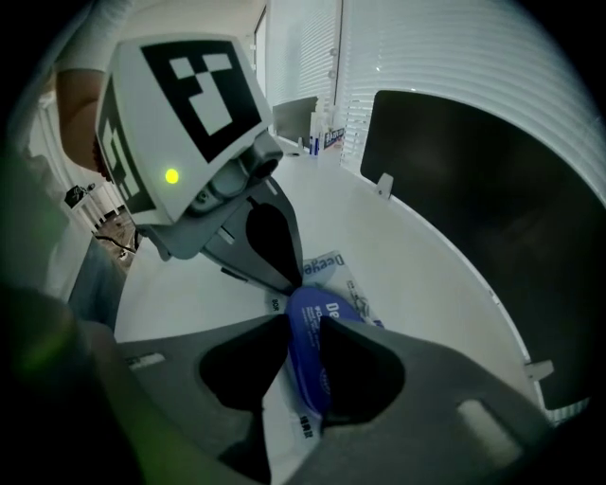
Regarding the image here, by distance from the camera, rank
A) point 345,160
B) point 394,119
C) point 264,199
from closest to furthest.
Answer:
point 264,199
point 394,119
point 345,160

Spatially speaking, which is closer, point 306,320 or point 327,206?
point 306,320

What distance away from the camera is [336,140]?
13.93 inches

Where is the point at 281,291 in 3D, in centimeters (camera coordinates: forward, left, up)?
(13.8, 2.2, -5.0)

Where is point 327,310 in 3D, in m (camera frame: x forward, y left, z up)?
(0.110, -0.019, -0.057)

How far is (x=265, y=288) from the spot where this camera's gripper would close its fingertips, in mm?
39

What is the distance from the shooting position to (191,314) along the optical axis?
0.13 metres

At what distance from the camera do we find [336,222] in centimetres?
25.4

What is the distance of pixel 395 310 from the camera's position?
14.6 centimetres

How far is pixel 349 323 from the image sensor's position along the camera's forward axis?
6.8 centimetres

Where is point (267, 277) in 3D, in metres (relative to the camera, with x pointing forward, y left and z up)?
(0.127, 0.033, -0.033)

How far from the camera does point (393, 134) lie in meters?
0.24

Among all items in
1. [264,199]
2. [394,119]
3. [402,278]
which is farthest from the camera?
[394,119]

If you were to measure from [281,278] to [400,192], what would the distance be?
12.84 inches

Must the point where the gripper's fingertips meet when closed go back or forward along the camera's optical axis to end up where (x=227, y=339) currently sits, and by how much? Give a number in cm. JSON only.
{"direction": "back", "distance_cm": 6.3}

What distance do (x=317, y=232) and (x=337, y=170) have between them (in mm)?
314

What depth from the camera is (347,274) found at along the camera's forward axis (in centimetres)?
15.6

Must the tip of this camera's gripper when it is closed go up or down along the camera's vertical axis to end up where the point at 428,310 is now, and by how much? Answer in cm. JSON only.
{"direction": "down", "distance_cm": 3.7}

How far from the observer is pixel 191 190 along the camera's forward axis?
60 mm

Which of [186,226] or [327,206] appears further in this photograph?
[327,206]

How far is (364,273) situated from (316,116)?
55.9cm

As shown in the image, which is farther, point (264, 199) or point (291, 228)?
point (291, 228)

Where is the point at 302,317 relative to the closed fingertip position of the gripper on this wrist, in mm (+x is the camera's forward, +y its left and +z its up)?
(-2, -6, -7)

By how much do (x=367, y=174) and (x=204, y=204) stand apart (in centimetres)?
40.2

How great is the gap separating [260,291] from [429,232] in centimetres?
33.4

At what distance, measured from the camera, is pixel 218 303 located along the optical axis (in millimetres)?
143

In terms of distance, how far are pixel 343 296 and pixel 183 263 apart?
0.740ft
